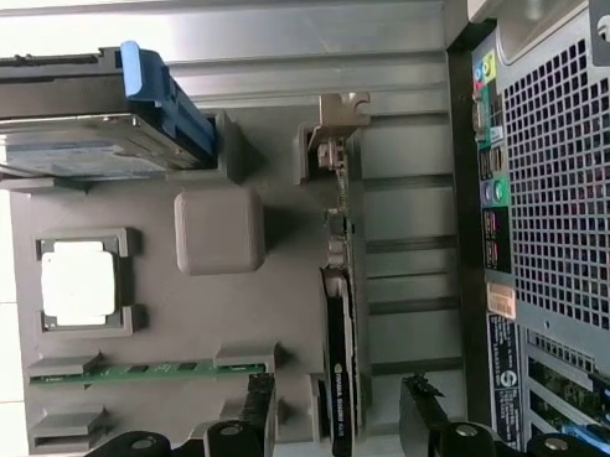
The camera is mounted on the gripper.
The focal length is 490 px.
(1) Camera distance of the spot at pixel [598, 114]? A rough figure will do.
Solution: around 17 cm
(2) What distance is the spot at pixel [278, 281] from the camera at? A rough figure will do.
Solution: around 31 cm
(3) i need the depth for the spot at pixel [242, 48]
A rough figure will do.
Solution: around 31 cm
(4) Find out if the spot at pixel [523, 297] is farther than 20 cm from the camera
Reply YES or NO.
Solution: YES
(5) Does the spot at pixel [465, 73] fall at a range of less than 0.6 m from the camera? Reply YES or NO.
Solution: YES
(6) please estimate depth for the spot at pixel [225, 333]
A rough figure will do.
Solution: around 31 cm
